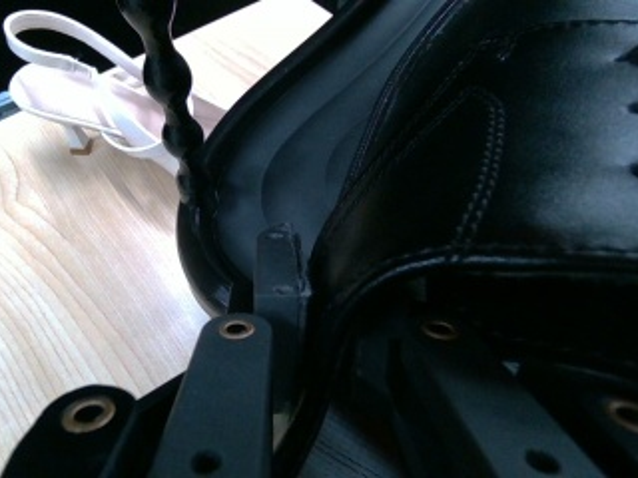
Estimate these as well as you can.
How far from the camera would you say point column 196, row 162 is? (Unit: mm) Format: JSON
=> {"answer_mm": 173}
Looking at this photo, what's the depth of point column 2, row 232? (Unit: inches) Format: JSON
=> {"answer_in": 11.6}
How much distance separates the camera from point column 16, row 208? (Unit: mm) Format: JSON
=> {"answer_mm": 307}
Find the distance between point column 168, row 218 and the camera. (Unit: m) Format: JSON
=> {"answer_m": 0.314}
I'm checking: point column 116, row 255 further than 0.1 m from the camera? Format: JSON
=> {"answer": true}
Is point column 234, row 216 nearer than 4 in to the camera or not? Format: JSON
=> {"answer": false}
